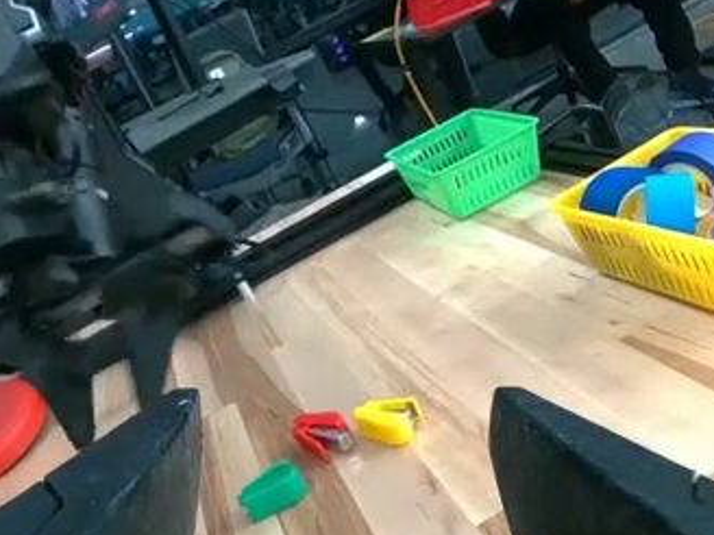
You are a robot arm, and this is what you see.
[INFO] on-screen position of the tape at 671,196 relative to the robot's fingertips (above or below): above
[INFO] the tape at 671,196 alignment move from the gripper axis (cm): right: 20.6 and down: 3.3
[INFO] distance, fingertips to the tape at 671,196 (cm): 36.5
